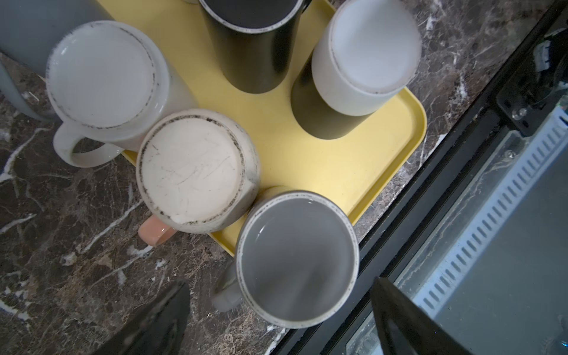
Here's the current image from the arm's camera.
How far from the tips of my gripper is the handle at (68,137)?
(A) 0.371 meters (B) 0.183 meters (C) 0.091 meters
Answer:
(B) 0.183 meters
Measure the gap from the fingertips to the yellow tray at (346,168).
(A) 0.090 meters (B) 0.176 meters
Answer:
(B) 0.176 meters
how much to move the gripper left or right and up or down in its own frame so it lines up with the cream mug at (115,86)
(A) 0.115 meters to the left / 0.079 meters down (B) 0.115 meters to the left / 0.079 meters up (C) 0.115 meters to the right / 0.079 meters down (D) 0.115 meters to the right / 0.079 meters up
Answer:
(B) 0.115 meters to the left / 0.079 meters up
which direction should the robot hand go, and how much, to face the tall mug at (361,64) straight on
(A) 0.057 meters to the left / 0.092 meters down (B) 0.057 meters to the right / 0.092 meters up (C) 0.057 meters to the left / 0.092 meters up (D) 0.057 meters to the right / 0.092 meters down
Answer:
(B) 0.057 meters to the right / 0.092 meters up
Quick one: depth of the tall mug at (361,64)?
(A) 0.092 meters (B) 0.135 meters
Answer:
(B) 0.135 meters
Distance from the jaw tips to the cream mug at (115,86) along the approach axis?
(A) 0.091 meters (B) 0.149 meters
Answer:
(A) 0.091 meters
